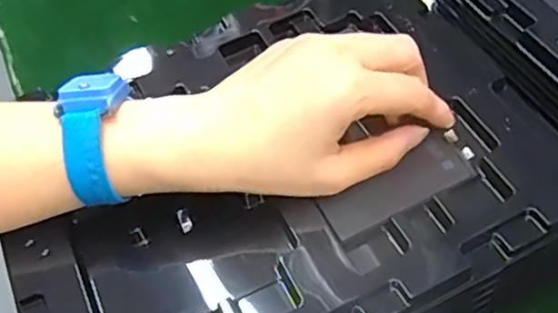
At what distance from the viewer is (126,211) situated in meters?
0.34

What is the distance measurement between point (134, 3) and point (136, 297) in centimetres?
29.2

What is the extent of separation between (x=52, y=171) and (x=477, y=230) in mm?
199

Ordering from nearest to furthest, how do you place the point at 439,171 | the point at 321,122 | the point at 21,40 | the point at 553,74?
the point at 321,122 → the point at 439,171 → the point at 553,74 → the point at 21,40

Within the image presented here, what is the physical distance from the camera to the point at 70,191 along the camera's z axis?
0.30 m

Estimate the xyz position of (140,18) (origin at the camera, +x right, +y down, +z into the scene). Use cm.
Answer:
(-12.1, -12.1, 55.8)

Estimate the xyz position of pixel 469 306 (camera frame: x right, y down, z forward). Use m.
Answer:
(0.107, 0.084, 0.355)

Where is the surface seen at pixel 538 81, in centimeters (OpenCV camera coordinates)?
(15.6, -4.5, 37.9)

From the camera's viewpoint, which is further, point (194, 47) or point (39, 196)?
point (194, 47)

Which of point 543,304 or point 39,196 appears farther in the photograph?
point 543,304

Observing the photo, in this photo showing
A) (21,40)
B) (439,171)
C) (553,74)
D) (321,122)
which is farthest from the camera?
(21,40)

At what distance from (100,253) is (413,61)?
0.632 feet

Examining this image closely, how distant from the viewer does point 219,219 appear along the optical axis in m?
0.35

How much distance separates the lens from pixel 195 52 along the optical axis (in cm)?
39.4

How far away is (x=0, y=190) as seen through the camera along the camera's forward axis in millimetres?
295

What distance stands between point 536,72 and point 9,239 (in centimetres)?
31.1

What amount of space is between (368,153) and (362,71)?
0.05 meters

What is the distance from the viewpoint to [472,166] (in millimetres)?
327

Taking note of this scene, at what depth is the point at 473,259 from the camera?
299mm

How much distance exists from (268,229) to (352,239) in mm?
59

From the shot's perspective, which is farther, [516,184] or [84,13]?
[84,13]

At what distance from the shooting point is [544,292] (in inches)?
14.06

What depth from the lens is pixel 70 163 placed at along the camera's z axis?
0.29 metres
